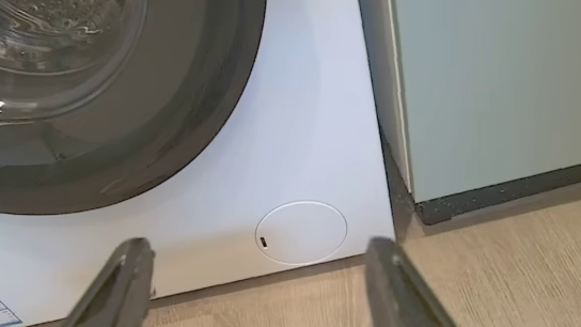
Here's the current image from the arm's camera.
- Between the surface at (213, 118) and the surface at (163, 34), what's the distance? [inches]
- 3.4 in or so.
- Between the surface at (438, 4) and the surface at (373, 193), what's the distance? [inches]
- 8.7 in or so.
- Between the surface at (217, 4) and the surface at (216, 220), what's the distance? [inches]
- 11.0 in or so.
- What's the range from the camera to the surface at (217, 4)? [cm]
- I'd estimate 41.9 cm.
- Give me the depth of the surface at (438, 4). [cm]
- Maybe 49.9 cm.
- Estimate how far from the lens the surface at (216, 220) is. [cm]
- Its depth is about 61.9 cm.
